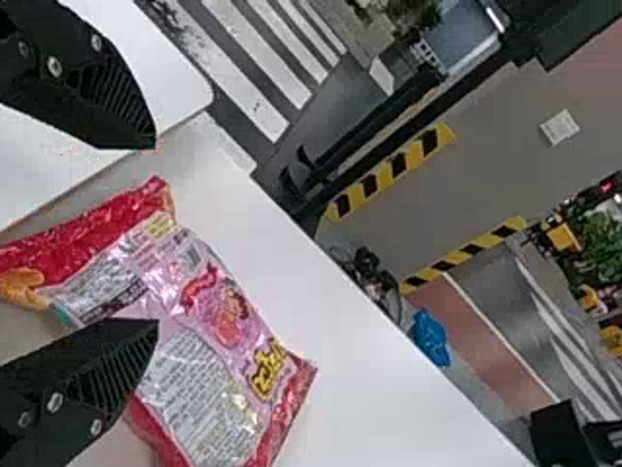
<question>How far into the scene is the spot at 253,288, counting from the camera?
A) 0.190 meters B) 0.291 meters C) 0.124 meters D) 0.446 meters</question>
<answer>D</answer>
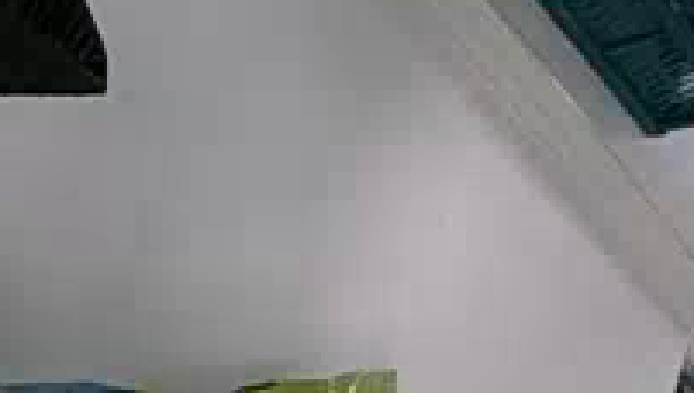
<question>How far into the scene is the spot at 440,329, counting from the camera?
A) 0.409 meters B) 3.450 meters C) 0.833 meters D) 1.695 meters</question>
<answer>A</answer>
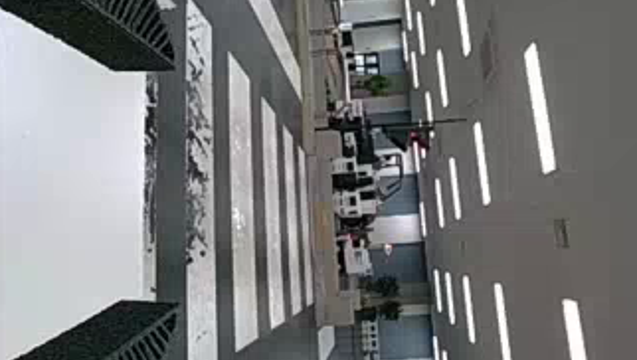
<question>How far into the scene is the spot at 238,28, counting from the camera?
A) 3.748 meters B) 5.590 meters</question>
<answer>A</answer>
